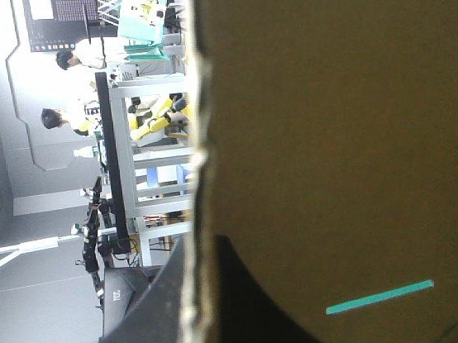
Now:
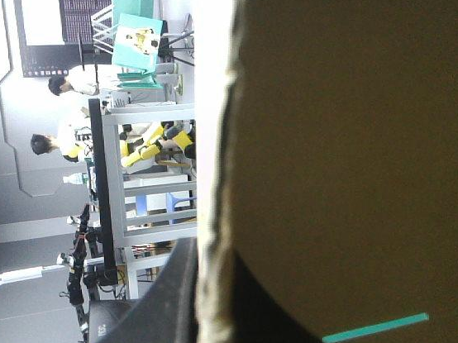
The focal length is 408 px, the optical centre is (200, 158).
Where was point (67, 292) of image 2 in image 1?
[82, 260]
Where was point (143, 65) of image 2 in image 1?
[149, 37]
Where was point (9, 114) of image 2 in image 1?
[19, 89]
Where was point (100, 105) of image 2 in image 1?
[107, 79]
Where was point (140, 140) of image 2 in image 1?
[149, 112]
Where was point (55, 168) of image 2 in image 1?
[67, 142]
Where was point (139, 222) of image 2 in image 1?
[150, 194]
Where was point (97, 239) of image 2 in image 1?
[109, 210]
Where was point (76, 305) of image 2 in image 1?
[92, 272]
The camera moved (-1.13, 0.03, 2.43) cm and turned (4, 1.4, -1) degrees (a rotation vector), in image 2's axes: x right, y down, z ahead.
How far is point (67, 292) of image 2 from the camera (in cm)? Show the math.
In image 1: (82, 260)
Lens distortion: small
Without the rotation = (82, 260) rotated by (-4, -1.4, 1) degrees = (67, 290)
Disparity in y = 290 - 292 = -2 px, too small to triangulate
Estimated depth ≈ 201.9 cm
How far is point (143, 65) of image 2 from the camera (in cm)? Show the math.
In image 1: (149, 37)
Lens distortion: small
Without the rotation = (149, 37) rotated by (-4, -1.4, 1) degrees = (142, 66)
Disparity in x = 142 - 143 = -1 px, too small to triangulate
Estimated depth ≈ 343.4 cm
